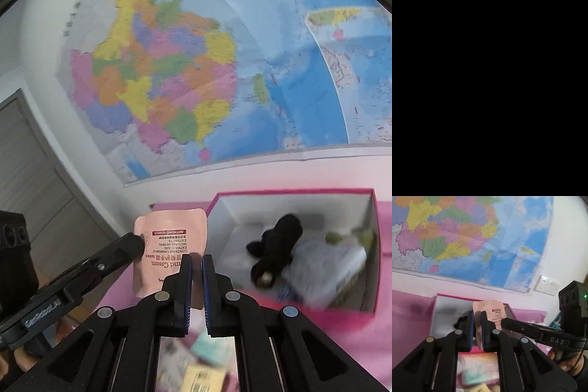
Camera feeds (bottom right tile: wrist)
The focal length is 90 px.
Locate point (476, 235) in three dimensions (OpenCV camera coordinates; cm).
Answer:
(-3.7, -18.0, 24.0)

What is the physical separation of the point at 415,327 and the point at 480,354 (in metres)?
0.23

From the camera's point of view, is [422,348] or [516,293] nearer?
[422,348]

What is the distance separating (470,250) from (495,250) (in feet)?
0.26

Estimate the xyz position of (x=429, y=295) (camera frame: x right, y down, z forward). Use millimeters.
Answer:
(-233, 7, 304)

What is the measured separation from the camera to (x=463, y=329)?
8.6 centimetres

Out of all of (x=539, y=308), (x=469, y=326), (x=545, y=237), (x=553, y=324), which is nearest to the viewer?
(x=469, y=326)

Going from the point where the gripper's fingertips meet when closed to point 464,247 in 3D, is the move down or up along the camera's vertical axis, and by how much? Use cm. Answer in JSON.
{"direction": "up", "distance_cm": 17.3}

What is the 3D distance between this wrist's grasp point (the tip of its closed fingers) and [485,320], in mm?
34

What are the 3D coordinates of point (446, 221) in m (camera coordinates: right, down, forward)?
(-0.123, -0.216, 0.190)

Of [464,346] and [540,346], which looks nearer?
[464,346]

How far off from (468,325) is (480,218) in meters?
0.29

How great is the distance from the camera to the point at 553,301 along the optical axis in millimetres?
571

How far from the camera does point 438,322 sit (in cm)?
28.0

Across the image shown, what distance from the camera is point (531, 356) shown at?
52 millimetres

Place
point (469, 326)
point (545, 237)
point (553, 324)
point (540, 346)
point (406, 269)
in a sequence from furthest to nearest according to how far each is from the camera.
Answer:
point (553, 324)
point (540, 346)
point (545, 237)
point (406, 269)
point (469, 326)

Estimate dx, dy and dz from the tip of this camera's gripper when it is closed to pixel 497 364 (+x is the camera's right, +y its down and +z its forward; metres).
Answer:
(0.043, 0.157, 0.064)

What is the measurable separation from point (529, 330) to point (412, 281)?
381 millimetres

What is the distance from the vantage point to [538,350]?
5.6 cm

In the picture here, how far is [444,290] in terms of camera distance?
1.029 feet

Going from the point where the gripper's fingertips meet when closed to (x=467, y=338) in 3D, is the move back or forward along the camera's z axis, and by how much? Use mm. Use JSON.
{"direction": "back", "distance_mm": 56}

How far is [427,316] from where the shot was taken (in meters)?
0.29

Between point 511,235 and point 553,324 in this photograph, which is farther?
point 553,324

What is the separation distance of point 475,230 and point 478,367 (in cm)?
37.6

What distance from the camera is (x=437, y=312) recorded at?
0.996 feet

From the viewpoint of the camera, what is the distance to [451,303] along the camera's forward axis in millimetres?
301
